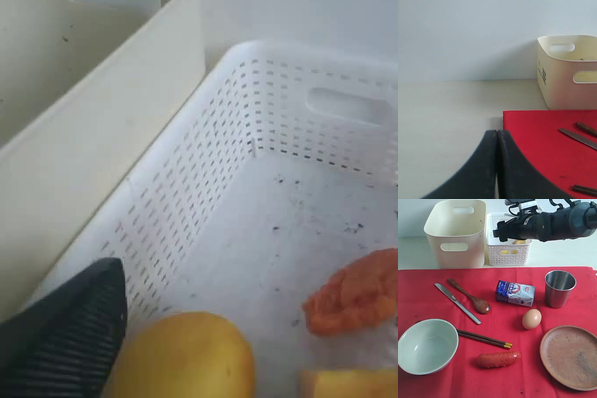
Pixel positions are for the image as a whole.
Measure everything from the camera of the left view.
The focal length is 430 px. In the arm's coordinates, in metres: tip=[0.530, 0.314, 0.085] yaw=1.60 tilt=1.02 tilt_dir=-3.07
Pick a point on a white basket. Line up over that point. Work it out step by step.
White basket: pixel (355, 107)
Going straight down, the gripper lands at: (271, 381)
Offset right in the image ~ 0.051 m
Offset up in the image ~ 0.140 m
Image right, in the arm's axes = (cos(yaw), sin(yaw)) = (cos(1.60), sin(1.60)) = (-0.029, 1.000)
Image up, in the arm's axes = (-sin(yaw), cos(yaw)) = (-1.000, -0.029)
Move = offset right * image right + offset up * image up = 0.051 * (-0.029, 1.000) + 0.140 * (-1.000, -0.029) = (-0.141, 0.047) m
Goal = tip + move = (0.530, 0.314) + (-0.141, 0.047) = (0.389, 0.361) m
Length of the move = sqrt((-0.141)**2 + 0.047**2) = 0.149 m
Lined up already (within 0.02 m)? 0.149 >= 0.02, so no
